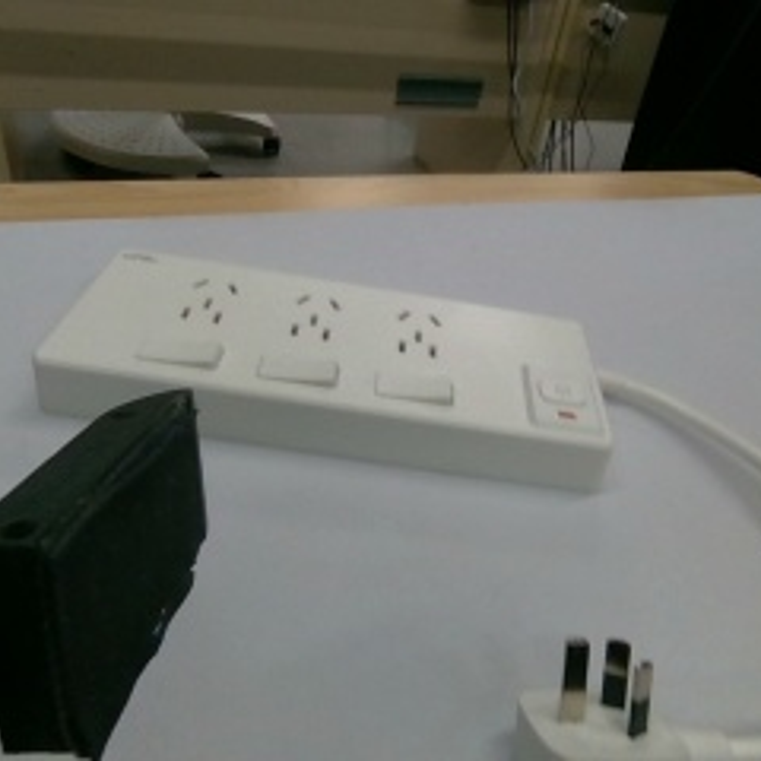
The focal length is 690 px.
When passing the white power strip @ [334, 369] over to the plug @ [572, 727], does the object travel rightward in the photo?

yes

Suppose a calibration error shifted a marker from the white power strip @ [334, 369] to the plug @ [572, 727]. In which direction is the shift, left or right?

right

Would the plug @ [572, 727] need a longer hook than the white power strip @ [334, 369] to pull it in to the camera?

no

